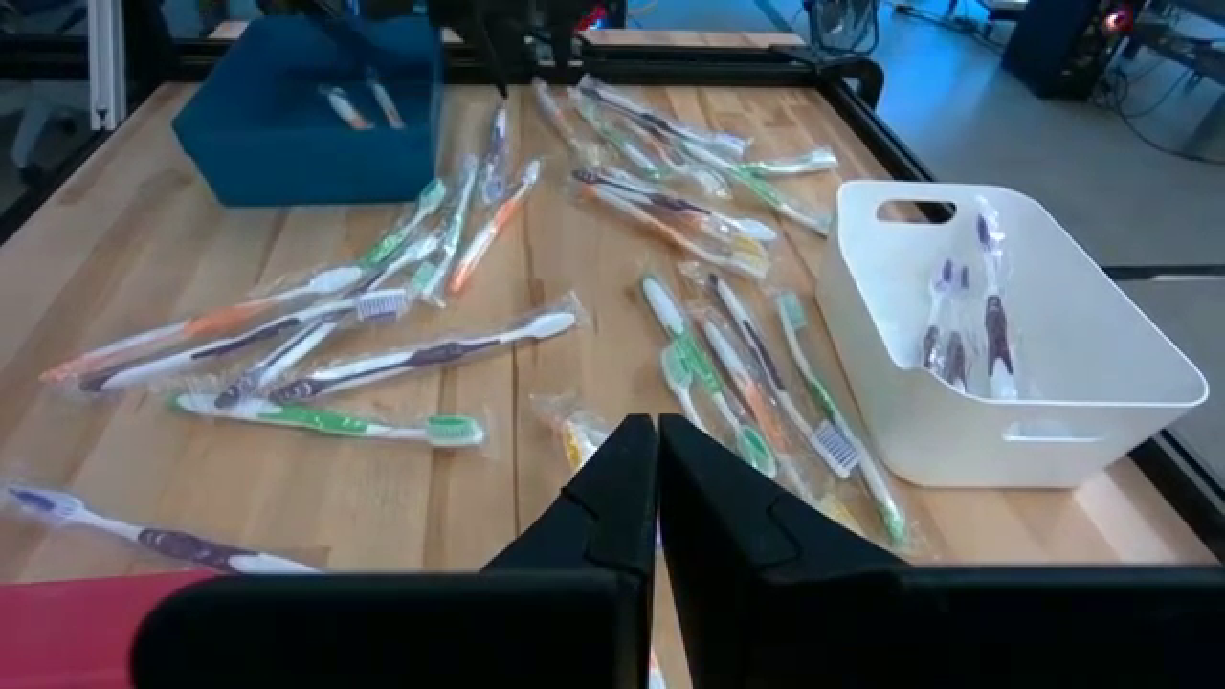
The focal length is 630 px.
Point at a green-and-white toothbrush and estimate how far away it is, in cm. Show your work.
Pixel: (448, 431)
Endpoints: (172, 407), (485, 434)
Apparent size = √((485 - 172)² + (434 - 407)²) = 314 px
Physical size ≈ 17.8 cm
Distance = focal length · physical size / apparent size = 630 · 17.8 / 314 = 35.7 cm
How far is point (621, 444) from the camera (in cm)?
9.1
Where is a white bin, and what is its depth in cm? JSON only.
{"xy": [1116, 383], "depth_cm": 32.5}
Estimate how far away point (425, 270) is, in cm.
42.6
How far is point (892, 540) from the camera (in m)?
0.307
